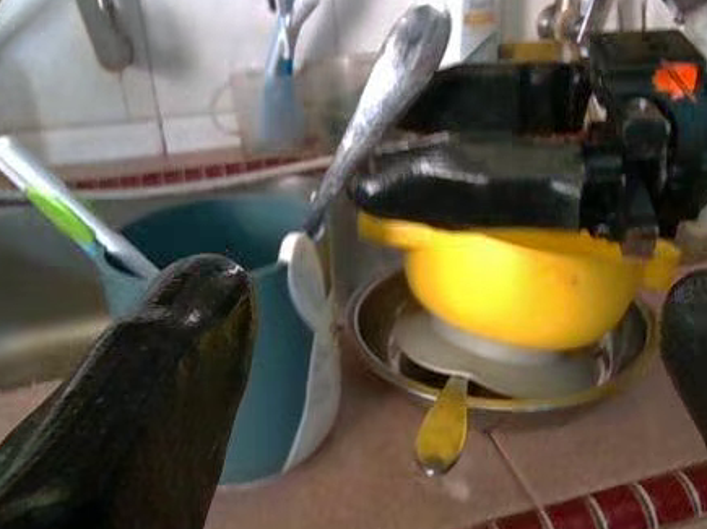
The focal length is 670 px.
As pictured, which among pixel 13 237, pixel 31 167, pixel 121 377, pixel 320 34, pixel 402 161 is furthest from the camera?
pixel 320 34

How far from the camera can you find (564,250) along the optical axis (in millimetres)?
240

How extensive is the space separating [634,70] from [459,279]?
0.370ft

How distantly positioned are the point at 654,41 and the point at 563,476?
0.547 ft

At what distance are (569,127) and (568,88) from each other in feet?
0.053

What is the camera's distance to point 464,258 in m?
0.257

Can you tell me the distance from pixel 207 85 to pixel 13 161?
477 mm

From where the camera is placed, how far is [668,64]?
0.565 feet

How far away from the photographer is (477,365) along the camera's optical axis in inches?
10.71

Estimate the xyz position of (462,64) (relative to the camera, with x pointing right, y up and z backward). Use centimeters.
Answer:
(4.0, 7.3, -23.4)

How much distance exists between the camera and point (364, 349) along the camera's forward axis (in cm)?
29.7

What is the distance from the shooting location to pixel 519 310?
254 millimetres

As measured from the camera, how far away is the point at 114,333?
0.076 m

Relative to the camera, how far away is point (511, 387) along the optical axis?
0.879ft

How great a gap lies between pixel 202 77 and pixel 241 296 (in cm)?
62.7

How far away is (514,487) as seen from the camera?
0.252 meters

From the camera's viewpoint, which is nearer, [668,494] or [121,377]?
[121,377]

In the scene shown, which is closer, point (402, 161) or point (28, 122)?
point (402, 161)

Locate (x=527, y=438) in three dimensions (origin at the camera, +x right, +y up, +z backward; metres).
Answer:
(0.074, -0.074, -0.274)

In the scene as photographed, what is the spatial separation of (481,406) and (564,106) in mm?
119

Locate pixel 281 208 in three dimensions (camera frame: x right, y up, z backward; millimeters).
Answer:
(-29, 23, -273)

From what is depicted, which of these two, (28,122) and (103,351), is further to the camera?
(28,122)

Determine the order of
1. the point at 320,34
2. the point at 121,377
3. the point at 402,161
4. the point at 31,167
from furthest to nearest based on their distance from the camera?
the point at 320,34 → the point at 31,167 → the point at 402,161 → the point at 121,377
